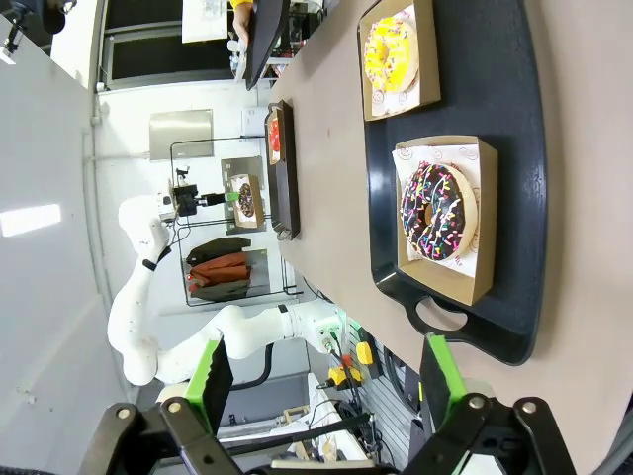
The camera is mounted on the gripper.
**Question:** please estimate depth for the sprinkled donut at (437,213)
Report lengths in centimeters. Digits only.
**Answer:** 31.9

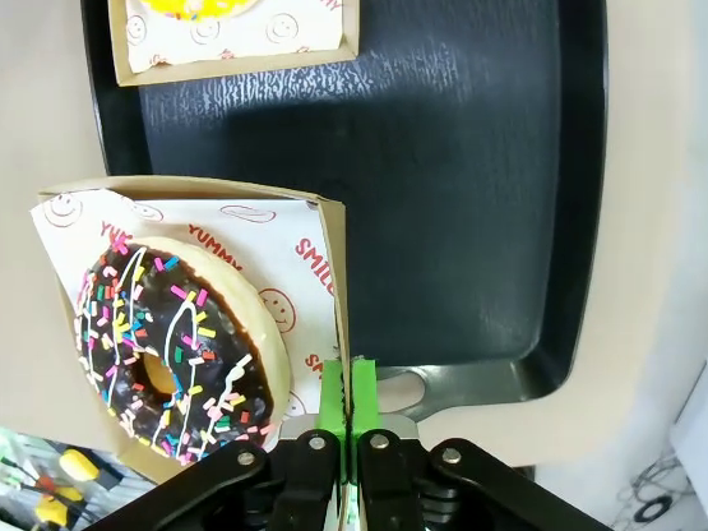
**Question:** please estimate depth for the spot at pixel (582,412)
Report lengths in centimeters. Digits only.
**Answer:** 34.3

